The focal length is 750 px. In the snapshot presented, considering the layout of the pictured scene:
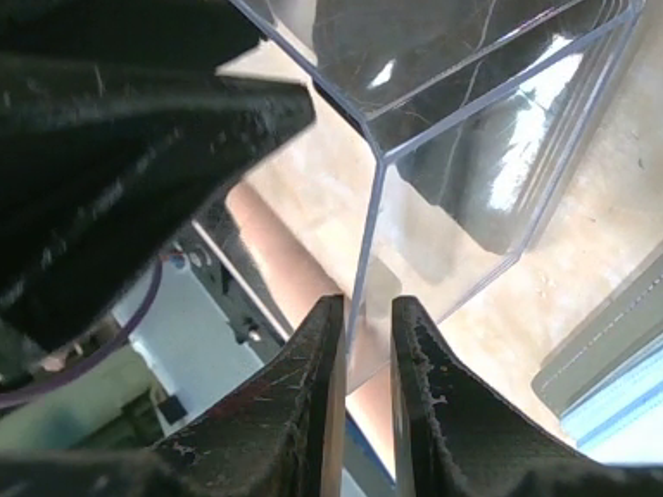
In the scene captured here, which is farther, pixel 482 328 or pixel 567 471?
pixel 482 328

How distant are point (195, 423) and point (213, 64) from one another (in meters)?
0.120

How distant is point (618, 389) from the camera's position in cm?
17.5

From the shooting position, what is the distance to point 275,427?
0.085 metres

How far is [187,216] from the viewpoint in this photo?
17.0 centimetres

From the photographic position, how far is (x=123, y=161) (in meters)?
0.150

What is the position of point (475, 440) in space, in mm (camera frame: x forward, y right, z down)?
(78, 15, 20)

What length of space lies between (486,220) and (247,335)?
0.277 metres

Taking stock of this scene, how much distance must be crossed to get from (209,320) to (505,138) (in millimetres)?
382

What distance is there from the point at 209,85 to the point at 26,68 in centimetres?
3.6

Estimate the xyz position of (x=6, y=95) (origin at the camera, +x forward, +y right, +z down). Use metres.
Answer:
(0.122, -0.052, -0.025)

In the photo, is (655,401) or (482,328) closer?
(655,401)

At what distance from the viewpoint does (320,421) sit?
9.0 cm

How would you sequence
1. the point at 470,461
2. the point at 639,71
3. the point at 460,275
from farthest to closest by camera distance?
the point at 460,275, the point at 639,71, the point at 470,461

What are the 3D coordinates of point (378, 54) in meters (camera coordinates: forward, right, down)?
(0.197, 0.013, -0.052)

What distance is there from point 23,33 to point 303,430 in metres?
0.115

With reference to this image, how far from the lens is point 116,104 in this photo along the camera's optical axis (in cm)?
13.9

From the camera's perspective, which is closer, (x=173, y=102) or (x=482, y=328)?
(x=173, y=102)

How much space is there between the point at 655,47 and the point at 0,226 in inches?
4.96

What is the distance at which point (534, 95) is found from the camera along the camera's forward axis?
0.155m

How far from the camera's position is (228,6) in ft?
0.590

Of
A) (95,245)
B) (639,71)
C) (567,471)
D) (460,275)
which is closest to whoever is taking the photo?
(567,471)

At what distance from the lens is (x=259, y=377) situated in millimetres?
104
